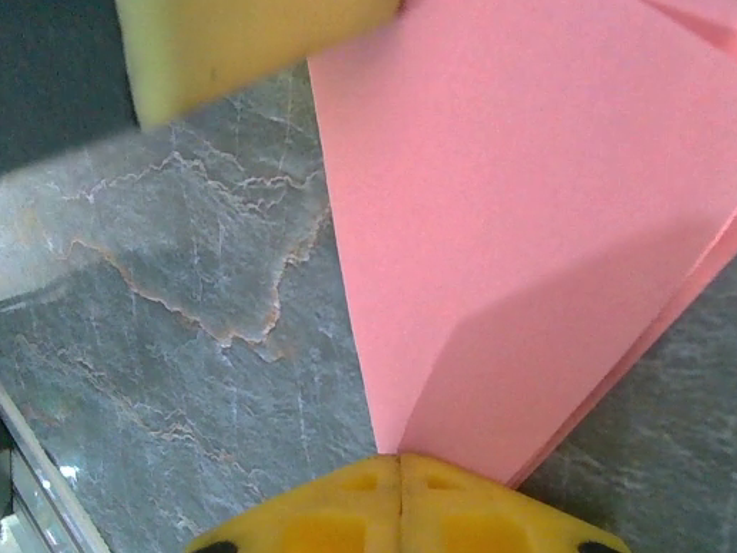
[request] How far from the camera would you say pixel (42, 455) is?
[A] 1.02 m
[B] 0.12 m
[C] 0.50 m
[D] 0.24 m
[reply] [D] 0.24 m
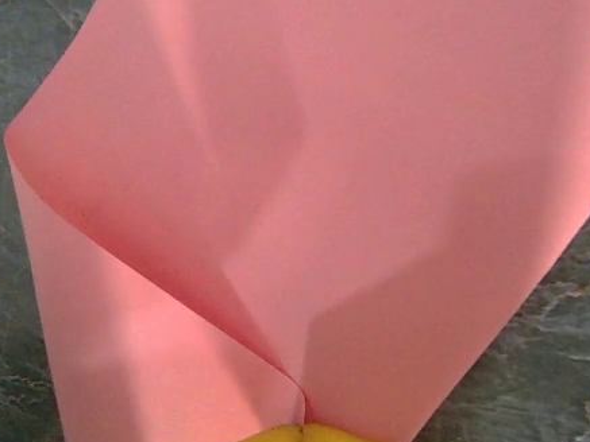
[request] How far from the camera would you say pixel (513, 247) is?
[A] 0.05 m
[B] 0.08 m
[reply] [B] 0.08 m
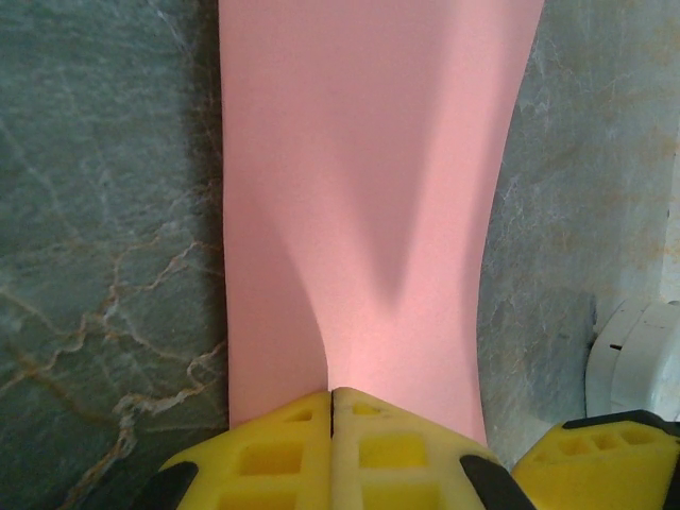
[request] How far from the camera would you say pixel (244, 17) is?
[A] 0.13 m
[B] 0.07 m
[reply] [B] 0.07 m
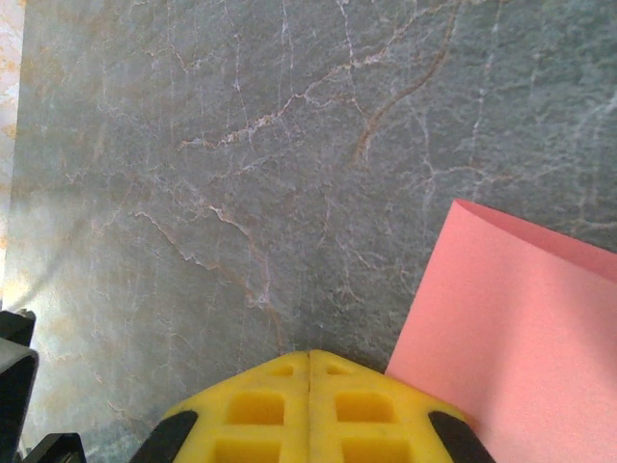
[request] How far from the camera would you say pixel (546, 177) is?
[A] 0.06 m
[B] 0.03 m
[reply] [A] 0.06 m
